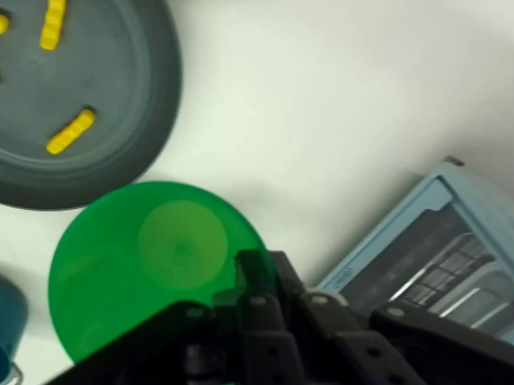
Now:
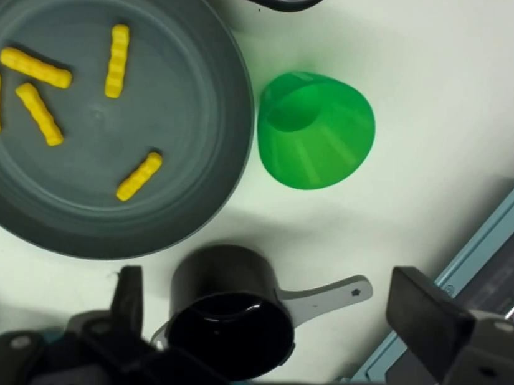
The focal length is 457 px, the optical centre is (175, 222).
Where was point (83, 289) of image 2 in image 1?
[11, 237]
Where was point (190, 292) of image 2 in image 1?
hidden
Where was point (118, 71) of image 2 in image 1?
[55, 24]
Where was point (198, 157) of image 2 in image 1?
[130, 120]
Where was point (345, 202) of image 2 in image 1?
[267, 181]
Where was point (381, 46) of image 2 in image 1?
[310, 34]
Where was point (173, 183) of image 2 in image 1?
[104, 142]
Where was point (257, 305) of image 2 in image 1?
hidden
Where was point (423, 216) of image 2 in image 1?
[338, 202]
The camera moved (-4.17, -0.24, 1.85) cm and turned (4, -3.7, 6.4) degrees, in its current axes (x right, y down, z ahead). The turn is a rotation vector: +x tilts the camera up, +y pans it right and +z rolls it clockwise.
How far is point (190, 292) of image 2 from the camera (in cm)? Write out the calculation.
Same point in image 1: hidden, so can't triangulate
Depth ≈ 39.6 cm
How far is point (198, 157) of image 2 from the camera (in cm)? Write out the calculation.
Same point in image 1: (130, 120)
Lens distortion: small
Corrected for the turn = (130, 120) rotated by (-4, 3.7, -6.4) degrees = (151, 157)
Parallax in x = 151 - 198 = -47 px
Pixels from centre = 151 - 175 = -24 px
Depth = (focal length * move right - pixels from centre * move ahead) / parallax = (457 * (-4.17) - (-24) * 1.85) / (-47) = (-1905.69 - (-44.4)) / (-47) = -1861.29 / (-47) = 39.6 cm
